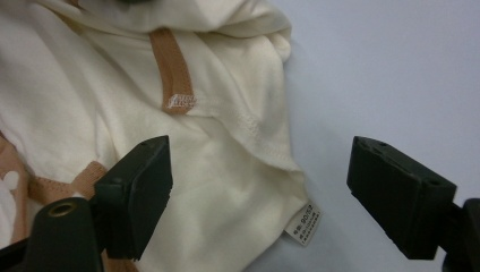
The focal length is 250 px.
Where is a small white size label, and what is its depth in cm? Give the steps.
Position in the image: (305, 223)
Endpoints: (293, 238), (318, 209)
Apparent size = sqrt((318 - 293)^2 + (238 - 209)^2) = 38 px
Physical size ≈ 1.9 cm
Distance from the camera = focal length * physical size / apparent size = 250 * 1.9 / 38 = 12.5 cm
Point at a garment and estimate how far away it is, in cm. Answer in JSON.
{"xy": [249, 141], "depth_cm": 10.3}
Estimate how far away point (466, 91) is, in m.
0.15
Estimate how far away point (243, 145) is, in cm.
10.3
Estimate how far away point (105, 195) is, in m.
0.06
